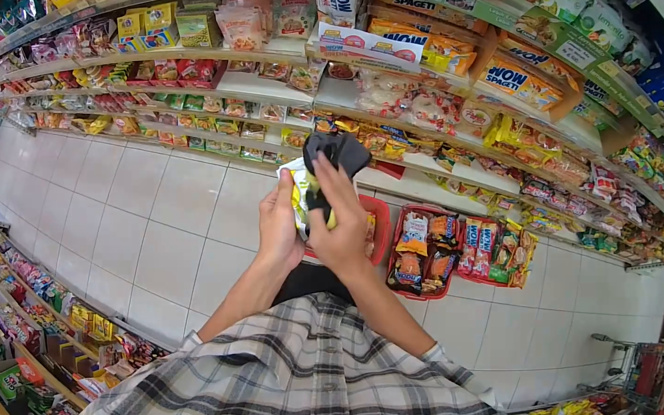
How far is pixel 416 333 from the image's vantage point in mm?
363

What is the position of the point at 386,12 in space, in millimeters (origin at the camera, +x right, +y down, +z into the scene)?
(124, -414, 502)

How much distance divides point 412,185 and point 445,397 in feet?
3.42

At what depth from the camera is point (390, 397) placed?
22.1 cm

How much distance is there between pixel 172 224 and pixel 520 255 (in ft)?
5.15

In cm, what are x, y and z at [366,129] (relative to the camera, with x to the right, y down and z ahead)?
(11.9, -26.0, 93.6)

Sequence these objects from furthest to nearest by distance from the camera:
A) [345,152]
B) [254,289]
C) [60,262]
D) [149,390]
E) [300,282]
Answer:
[60,262] → [300,282] → [345,152] → [254,289] → [149,390]

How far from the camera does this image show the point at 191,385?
7.82 inches

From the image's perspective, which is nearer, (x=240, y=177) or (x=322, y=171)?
(x=322, y=171)

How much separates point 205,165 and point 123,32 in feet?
2.73

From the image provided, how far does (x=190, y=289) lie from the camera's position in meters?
1.20

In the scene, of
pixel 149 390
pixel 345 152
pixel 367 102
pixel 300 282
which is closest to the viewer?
pixel 149 390

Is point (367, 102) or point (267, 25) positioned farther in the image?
point (367, 102)

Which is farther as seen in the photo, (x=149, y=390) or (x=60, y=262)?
(x=60, y=262)

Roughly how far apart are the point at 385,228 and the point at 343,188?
833mm

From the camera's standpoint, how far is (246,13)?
48.9 cm

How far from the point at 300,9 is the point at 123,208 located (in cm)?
134.5

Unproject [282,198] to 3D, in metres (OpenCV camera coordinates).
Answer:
(-0.061, -0.011, 0.353)

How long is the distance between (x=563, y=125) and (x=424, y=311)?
1.01 m

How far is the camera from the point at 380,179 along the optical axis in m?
1.28

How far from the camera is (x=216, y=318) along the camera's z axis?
13.29 inches

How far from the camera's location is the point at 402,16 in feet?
1.65

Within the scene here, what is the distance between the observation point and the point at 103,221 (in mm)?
1218
